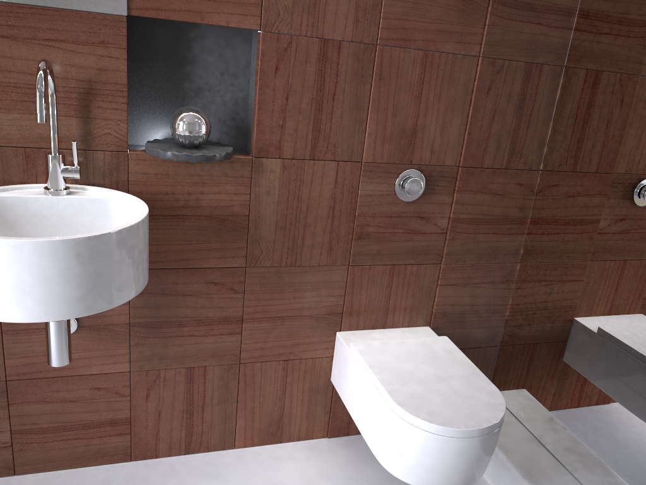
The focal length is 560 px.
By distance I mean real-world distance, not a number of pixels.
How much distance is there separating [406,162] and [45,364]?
116 centimetres

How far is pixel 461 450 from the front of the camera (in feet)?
4.39

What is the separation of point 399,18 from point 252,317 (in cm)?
93

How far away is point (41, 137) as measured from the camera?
133 cm

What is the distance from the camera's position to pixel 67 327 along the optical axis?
1.33 m

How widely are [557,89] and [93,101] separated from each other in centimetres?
132

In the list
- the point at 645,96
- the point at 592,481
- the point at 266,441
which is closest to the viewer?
the point at 645,96

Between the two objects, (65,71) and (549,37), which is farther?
(549,37)

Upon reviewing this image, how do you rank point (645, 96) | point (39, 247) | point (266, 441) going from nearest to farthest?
point (39, 247) < point (645, 96) < point (266, 441)

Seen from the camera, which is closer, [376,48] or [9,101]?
[9,101]

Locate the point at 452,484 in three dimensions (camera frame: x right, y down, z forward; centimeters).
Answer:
(32, 60, 139)

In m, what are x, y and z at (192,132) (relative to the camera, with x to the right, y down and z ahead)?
(-0.32, -0.27, 1.37)

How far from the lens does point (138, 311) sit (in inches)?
61.1

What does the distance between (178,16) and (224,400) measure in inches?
43.4

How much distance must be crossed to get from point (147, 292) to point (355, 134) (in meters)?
0.73

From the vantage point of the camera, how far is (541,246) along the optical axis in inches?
70.3

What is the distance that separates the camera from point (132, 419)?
166 cm

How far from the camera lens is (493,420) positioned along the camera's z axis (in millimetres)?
1363

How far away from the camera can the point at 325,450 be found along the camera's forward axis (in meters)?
1.85

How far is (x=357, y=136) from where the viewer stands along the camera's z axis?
1.57 m

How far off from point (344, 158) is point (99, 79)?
0.66 metres

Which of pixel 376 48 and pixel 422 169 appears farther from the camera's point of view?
pixel 422 169

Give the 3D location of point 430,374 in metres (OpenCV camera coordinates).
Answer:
(0.30, 0.36, 1.53)
